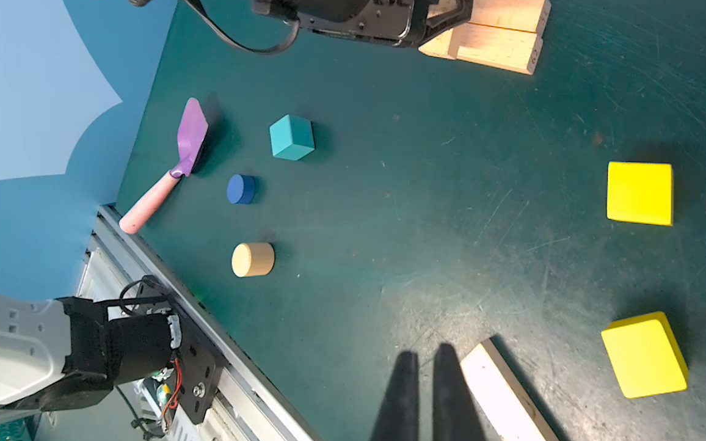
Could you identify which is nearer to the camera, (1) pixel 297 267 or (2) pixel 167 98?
(1) pixel 297 267

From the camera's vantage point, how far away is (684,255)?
0.211 m

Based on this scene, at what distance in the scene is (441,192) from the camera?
0.318 meters

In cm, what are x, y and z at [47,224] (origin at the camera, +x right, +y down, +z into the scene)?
(-45.9, -0.5, 72.3)

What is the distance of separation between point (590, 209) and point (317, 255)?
0.801ft

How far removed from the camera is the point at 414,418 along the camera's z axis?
8.0 centimetres

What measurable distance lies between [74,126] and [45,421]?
1.452 feet

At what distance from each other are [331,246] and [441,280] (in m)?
0.117

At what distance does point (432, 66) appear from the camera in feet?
1.072

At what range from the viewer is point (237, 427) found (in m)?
0.471

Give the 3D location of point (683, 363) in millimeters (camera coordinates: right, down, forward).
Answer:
(165, 67, 200)

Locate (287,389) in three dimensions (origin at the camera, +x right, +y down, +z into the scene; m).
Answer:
(-0.054, 0.139, 0.425)

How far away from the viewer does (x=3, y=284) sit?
732mm

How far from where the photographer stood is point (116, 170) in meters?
0.737

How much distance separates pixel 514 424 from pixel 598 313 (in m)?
0.082

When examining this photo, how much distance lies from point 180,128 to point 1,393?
30.2 cm

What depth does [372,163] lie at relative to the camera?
366mm

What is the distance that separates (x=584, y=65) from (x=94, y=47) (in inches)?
26.88

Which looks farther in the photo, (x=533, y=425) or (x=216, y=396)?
(x=216, y=396)

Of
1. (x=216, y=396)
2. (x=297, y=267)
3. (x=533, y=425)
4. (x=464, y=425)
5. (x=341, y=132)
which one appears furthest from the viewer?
(x=216, y=396)

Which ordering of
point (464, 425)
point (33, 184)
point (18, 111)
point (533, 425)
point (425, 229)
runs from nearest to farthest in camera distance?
point (464, 425) < point (533, 425) < point (425, 229) < point (18, 111) < point (33, 184)

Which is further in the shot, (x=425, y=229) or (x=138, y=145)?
(x=138, y=145)

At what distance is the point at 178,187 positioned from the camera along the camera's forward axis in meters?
0.594
